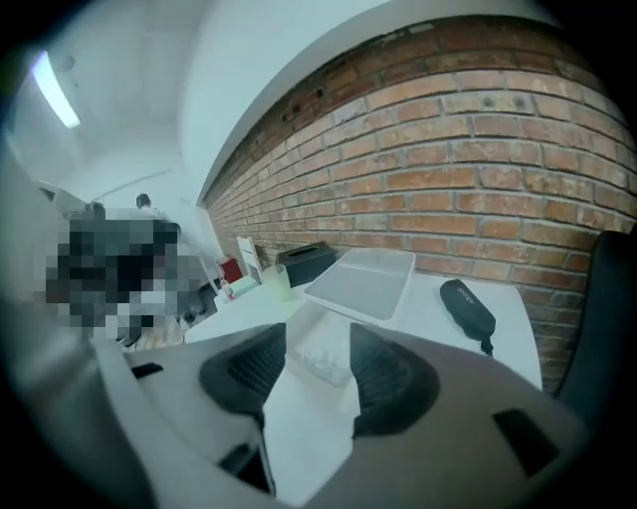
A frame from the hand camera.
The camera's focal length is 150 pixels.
box (x, y):
320,350
point 249,217 depth (from camera):
102.1 centimeters
point 436,268 distance from point 415,208:
18.7 centimeters
